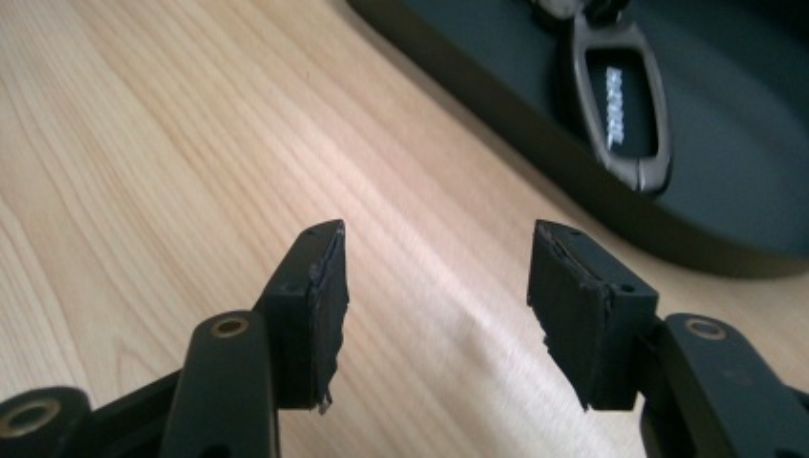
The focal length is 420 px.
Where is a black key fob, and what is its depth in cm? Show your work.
Location: (611, 98)
Edges: (560, 109), (662, 95)
Size in the image = sqrt((662 - 560)**2 + (109 - 95)**2) = 103 px
Physical size ~ 4.1 cm
Distance from the camera = focal length * physical size / size in the image = 420 * 4.1 / 103 = 16.7 cm
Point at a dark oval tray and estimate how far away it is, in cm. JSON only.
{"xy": [458, 29], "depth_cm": 20.4}
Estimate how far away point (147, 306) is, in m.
0.153
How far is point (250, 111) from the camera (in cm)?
18.7
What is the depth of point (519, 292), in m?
0.154
